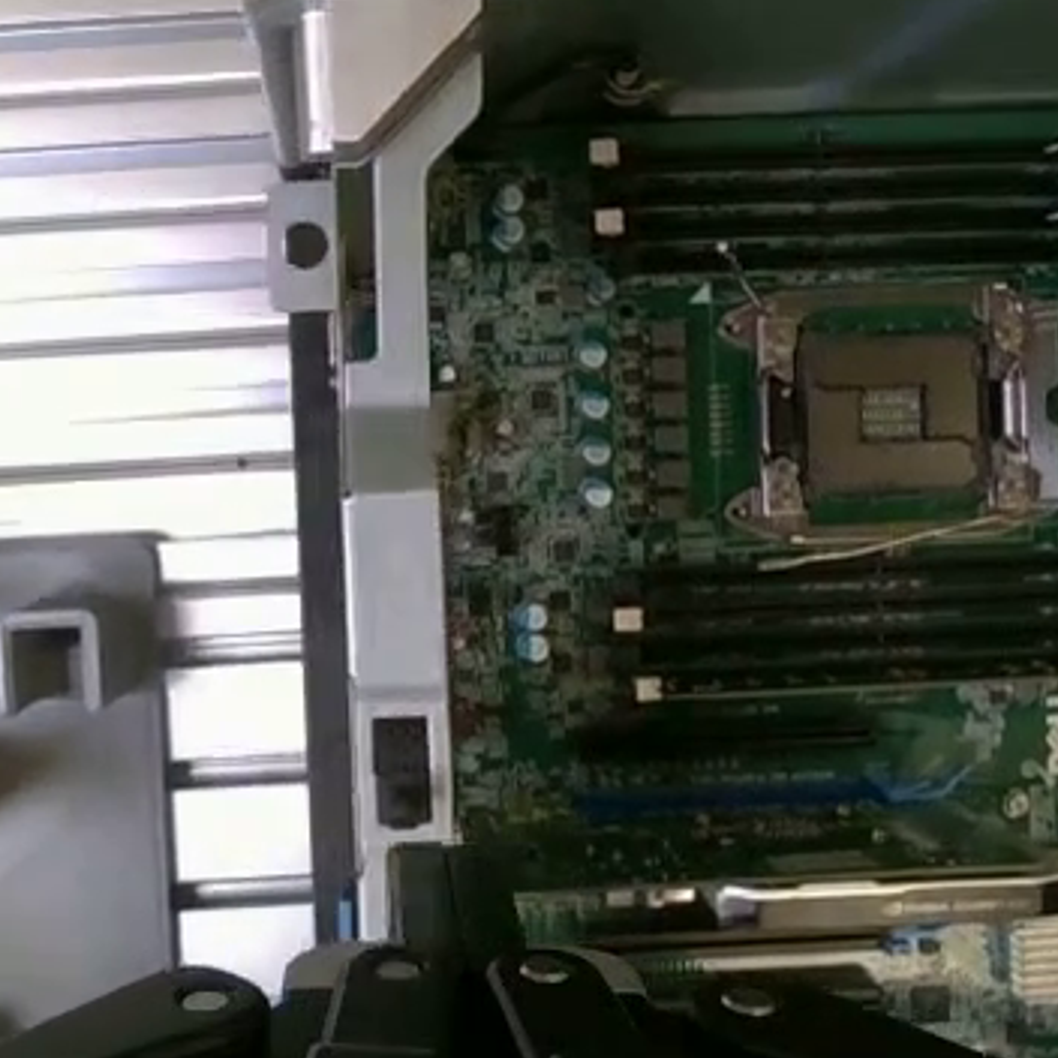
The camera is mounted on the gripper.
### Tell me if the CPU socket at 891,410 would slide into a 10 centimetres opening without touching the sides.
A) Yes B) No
A

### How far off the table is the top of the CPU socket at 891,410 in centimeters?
1.7 centimetres

